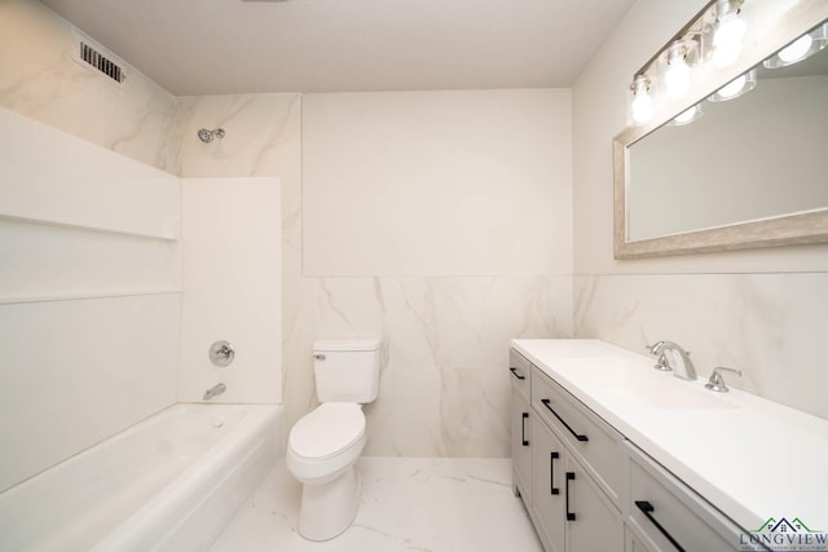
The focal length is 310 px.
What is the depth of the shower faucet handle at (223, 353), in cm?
198.3
